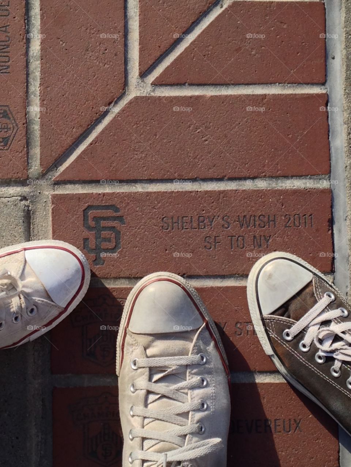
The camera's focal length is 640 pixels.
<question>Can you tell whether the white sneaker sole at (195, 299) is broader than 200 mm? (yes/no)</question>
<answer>no</answer>
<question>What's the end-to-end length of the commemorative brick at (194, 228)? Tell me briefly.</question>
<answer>Best guess, 248 mm.</answer>
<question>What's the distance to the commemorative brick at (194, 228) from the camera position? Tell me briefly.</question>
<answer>The camera is 576 mm from the commemorative brick at (194, 228).</answer>
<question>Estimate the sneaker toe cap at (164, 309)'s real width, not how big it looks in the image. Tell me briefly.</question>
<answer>My estimate is 57 mm.</answer>
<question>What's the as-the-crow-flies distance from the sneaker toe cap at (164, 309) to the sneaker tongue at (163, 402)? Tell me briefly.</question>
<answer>They're about 82 mm apart.</answer>
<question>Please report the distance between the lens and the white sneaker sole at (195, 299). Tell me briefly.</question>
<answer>Around 565 mm.</answer>
